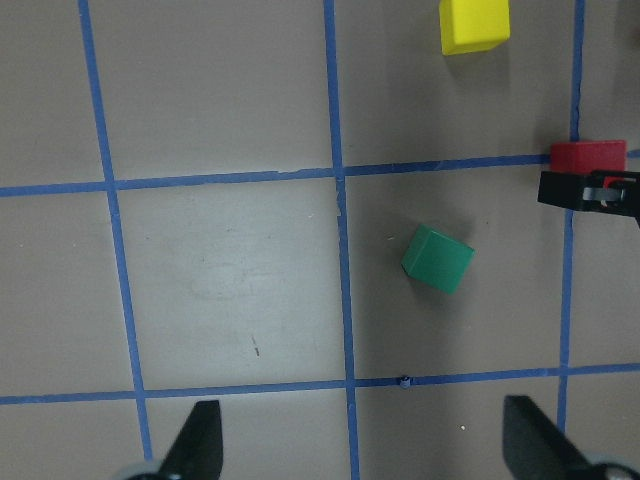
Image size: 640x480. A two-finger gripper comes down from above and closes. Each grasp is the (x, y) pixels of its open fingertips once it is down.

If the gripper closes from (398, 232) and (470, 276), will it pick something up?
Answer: Yes

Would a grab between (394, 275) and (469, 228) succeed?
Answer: Yes

